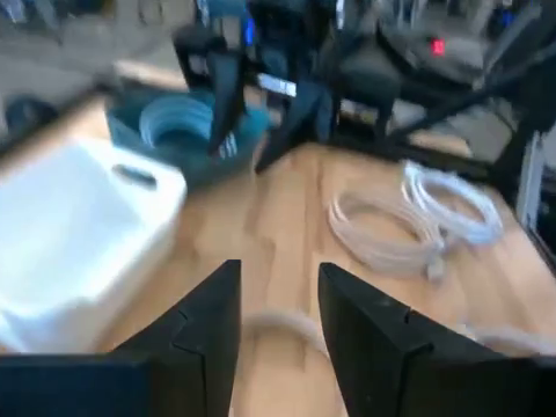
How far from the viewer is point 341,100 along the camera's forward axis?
0.291 metres

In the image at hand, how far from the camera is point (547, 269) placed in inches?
20.27

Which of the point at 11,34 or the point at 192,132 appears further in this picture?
the point at 11,34

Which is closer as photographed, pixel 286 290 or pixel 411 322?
pixel 411 322

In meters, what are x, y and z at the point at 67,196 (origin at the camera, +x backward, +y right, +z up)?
(-0.408, -0.240, 0.014)

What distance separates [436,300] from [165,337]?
417 mm

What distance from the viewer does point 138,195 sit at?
1.333ft

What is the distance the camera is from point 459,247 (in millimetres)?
514

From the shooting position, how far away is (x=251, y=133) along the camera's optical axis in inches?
20.07

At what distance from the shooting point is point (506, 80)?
23.71 inches

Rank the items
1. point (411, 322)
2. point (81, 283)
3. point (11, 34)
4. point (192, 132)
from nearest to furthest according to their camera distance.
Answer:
point (411, 322), point (81, 283), point (192, 132), point (11, 34)

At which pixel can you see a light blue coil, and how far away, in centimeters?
(174, 119), 48.9 centimeters

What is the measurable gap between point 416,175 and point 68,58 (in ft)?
10.745

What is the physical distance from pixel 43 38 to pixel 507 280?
12.882ft

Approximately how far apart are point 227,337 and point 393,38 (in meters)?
1.102

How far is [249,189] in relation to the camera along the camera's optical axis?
1.699ft

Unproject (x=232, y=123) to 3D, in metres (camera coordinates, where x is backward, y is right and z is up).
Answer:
(-0.307, -0.038, 0.070)

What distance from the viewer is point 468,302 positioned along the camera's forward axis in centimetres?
43.2
